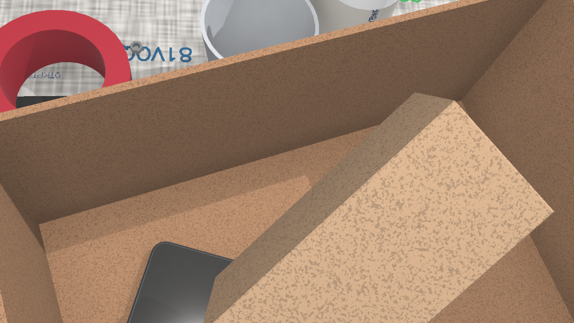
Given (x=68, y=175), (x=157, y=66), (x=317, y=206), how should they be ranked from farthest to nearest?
(x=157, y=66) > (x=68, y=175) > (x=317, y=206)

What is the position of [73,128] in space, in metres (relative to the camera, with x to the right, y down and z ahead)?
(-0.121, -0.019, 0.355)

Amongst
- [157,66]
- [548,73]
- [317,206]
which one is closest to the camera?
[317,206]

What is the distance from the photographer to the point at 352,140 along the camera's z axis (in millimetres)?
533

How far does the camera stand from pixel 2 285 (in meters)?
0.30

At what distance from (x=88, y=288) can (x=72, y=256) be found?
2.8 centimetres

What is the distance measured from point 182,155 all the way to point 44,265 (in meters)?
0.12

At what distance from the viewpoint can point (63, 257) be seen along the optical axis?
46.2 centimetres

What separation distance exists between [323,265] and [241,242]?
20.4cm

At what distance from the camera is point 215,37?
1.642 feet

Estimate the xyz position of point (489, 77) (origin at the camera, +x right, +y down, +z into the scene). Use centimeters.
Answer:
(16.6, -6.9, 51.5)

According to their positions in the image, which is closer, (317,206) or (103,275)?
(317,206)

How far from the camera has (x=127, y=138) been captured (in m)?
0.39

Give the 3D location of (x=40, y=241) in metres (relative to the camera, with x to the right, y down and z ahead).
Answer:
(-0.178, 0.058, 0.453)

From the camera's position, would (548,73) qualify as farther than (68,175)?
Yes

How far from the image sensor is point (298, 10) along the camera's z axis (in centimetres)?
48.6

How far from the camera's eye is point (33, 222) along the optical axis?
0.45 metres

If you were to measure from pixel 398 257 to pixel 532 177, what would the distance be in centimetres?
25.5

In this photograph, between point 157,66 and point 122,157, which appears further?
point 157,66

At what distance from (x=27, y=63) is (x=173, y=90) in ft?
0.69

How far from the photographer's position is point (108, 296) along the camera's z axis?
1.498ft

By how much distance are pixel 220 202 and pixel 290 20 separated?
15.6 centimetres

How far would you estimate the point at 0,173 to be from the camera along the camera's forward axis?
1.225 feet
